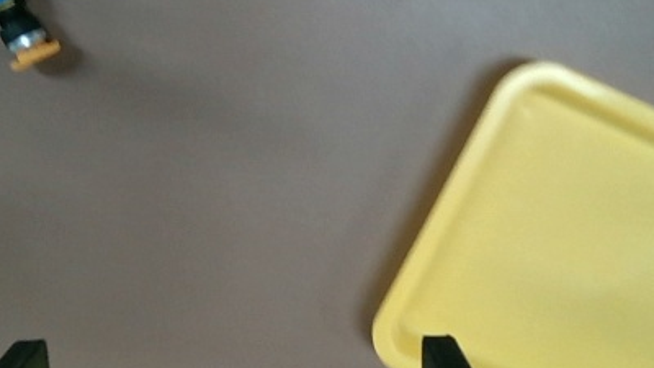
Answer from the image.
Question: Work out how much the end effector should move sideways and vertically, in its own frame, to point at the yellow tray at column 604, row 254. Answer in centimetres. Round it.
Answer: Right by 27 cm; down by 8 cm.

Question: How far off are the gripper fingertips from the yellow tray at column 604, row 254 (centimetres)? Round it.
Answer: Approximately 43 cm.

